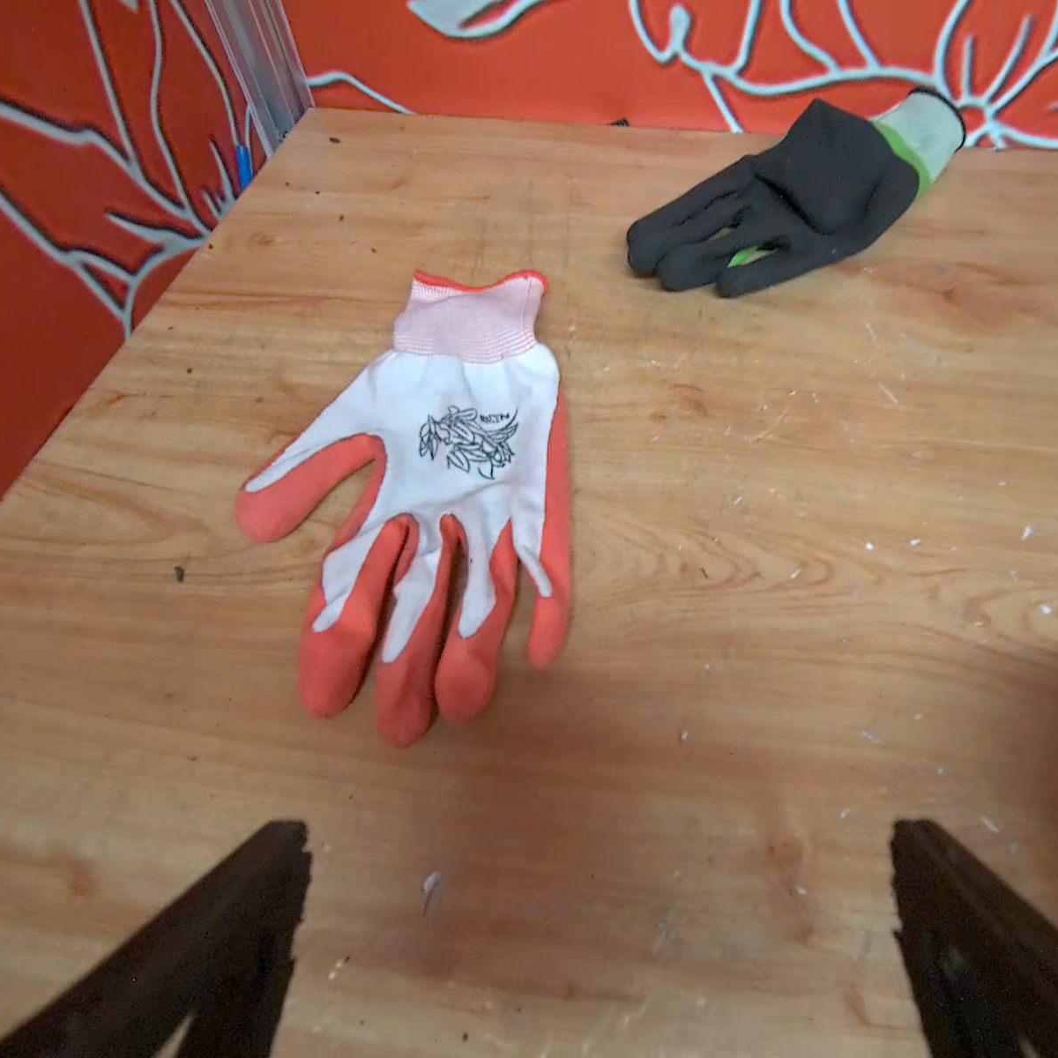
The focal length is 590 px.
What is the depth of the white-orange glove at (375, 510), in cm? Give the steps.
Physical span: about 12.9 cm
Edge pixels: (237, 517), (569, 501)
Apparent span = sqrt((569 - 237)^2 + (517 - 501)^2) = 332 px
Distance = focal length * physical span / apparent span = 590 * 12.9 / 332 = 22.9 cm
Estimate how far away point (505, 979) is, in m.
0.161
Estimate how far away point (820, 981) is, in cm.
16.0
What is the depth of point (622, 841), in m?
0.178
